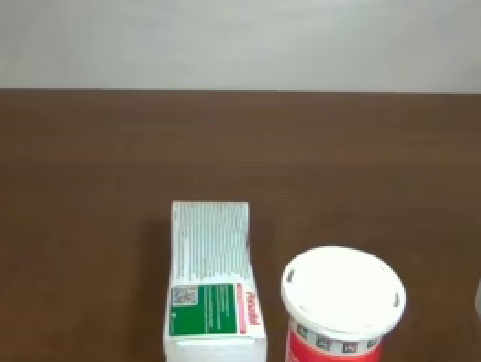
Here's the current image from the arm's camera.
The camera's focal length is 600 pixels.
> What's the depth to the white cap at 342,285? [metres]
Maybe 0.164 metres.
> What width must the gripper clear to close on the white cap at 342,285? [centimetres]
About 3.3 centimetres across.
